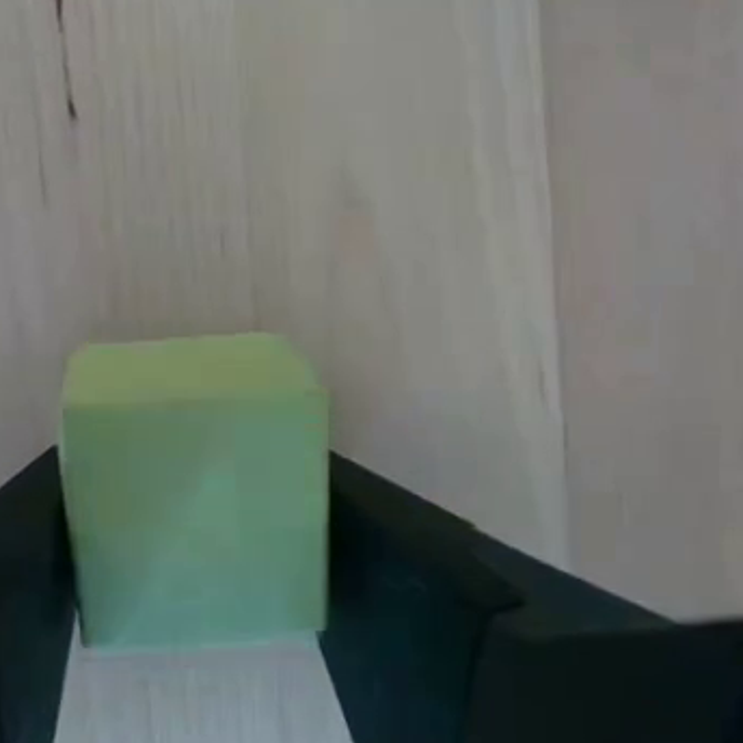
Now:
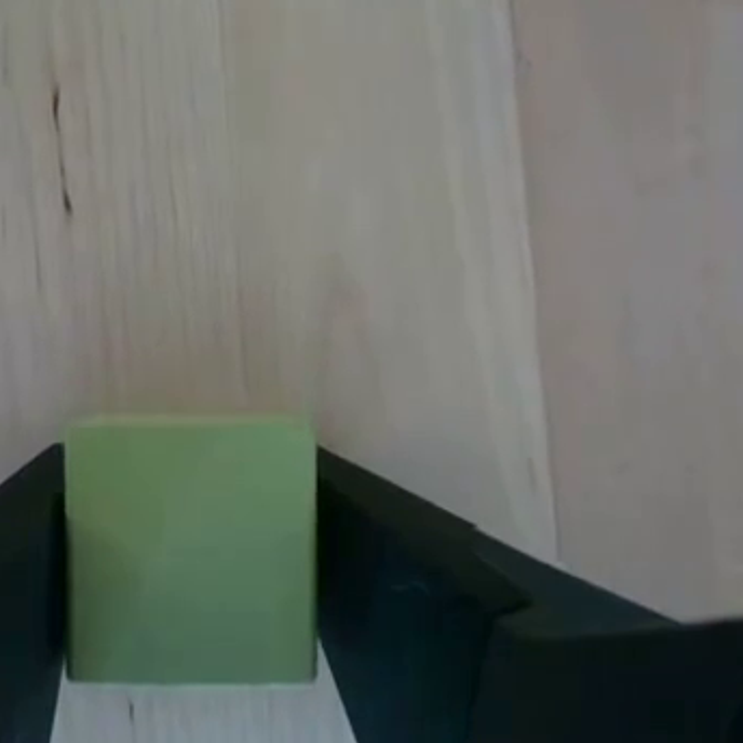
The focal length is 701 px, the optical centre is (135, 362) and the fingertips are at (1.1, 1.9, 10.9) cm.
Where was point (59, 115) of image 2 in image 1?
[62, 14]
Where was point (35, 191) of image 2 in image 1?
[38, 96]
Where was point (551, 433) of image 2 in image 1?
[563, 343]
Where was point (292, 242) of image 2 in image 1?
[302, 150]
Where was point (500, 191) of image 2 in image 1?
[519, 90]
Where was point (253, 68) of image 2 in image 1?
out of view
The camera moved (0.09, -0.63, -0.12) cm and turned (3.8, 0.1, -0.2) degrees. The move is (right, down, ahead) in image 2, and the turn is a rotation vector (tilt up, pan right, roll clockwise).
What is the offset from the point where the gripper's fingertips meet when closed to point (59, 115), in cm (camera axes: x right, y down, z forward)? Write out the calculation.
In image 1: (62, 14)
Lens distortion: small
With the camera's turn undone = (62, 14) rotated by (-3.8, -0.1, 0.2) degrees = (64, 70)
Shift in y = 70 - 115 = -45 px
Pixels from centre = 70 - 362 = -292 px
Depth = (focal length * move down - pixels from centre * move ahead) / shift = (701 * (-0.63) - (-292) * (-0.12)) / (-45) = (-441.63 - 35.04) / (-45) = -476.67 / (-45) = 10.6 cm
Right of the camera = (x - centre x) * depth / focal length = (59 - 135) * 10.6 / 701 = -1.1 cm
Down from the camera = (y - centre y) * depth / focal length = (115 - 362) * 10.6 / 701 = -3.7 cm
Offset = (right, down, depth) - fingertips = (-1.1, -3.7, 10.6) - (1.1, 1.9, 10.9) = (-2.2, -5.6, -0.3) cm
Is that point where the fingertips would close? no
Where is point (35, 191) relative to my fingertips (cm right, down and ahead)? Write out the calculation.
In image 1: (38, 96)
Lens distortion: small
With the camera's turn undone = (38, 96) rotated by (-3.8, -0.1, 0.2) degrees = (40, 148)
Shift in y = 148 - 191 = -43 px
Pixels from centre = 148 - 362 = -214 px
Depth = (focal length * move down - pixels from centre * move ahead) / shift = (701 * (-0.63) - (-214) * (-0.12)) / (-43) = (-441.63 - 25.68) / (-43) = -467.31 / (-43) = 10.9 cm
Right of the camera = (x - centre x) * depth / focal length = (35 - 135) * 10.9 / 701 = -1.6 cm
Down from the camera = (y - centre y) * depth / focal length = (191 - 362) * 10.9 / 701 = -2.7 cm
Offset = (right, down, depth) - fingertips = (-1.6, -2.7, 10.9) - (1.1, 1.9, 10.9) = (-2.7, -4.6, 0.0) cm
Is that point where the fingertips would close? no
